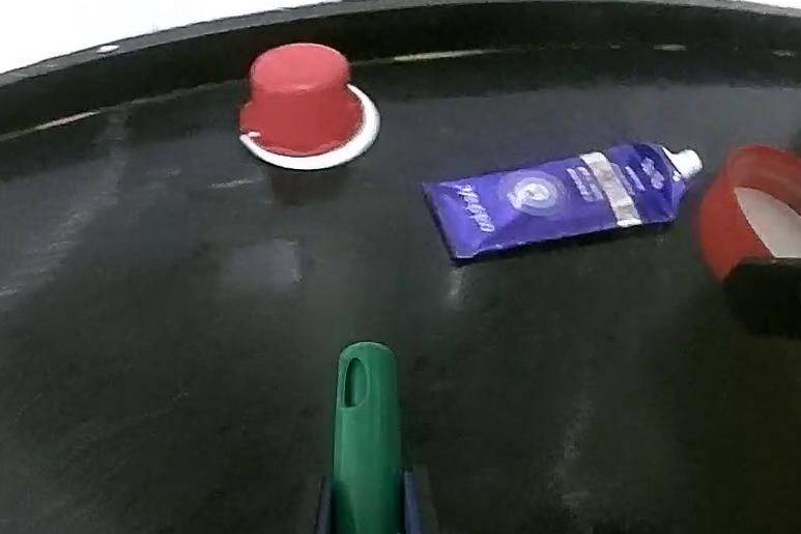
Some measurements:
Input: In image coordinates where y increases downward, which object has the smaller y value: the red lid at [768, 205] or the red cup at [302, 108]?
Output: the red cup
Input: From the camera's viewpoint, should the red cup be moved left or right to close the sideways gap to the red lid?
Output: right
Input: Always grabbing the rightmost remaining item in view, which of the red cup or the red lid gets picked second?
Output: the red cup
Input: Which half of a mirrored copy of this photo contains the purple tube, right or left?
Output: left
